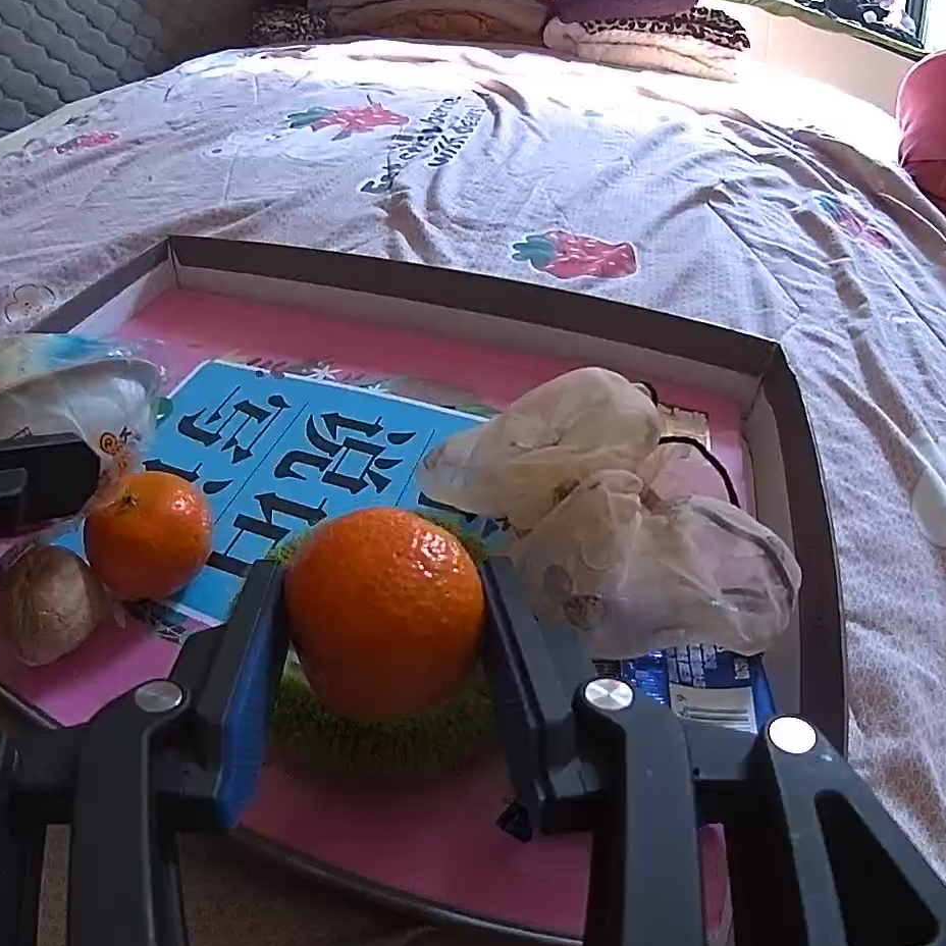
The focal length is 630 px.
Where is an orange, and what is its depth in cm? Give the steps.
Position in the image: (382, 592)
Edge pixels: (291, 628), (482, 596)
Span in pixels = √((482 − 291)² + (628 − 596)²) = 194 px
Real span ≈ 3.3 cm
Depth = focal length × real span ÷ span in pixels = 630 × 3.3 ÷ 194 = 10.7 cm
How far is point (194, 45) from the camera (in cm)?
99.5
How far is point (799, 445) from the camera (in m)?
0.181
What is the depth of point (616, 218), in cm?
37.4
